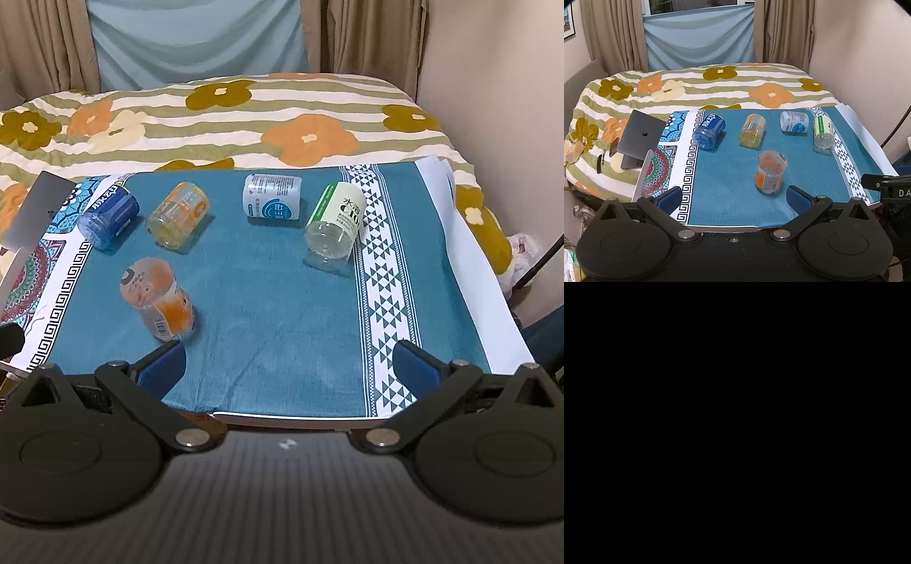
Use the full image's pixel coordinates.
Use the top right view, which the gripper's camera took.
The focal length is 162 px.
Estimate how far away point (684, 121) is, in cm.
51.6
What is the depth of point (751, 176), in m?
0.378
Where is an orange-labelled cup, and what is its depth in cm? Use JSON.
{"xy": [771, 171], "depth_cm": 28.8}
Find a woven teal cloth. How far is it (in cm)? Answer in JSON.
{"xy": [729, 195], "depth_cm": 34.7}
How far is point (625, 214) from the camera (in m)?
0.066
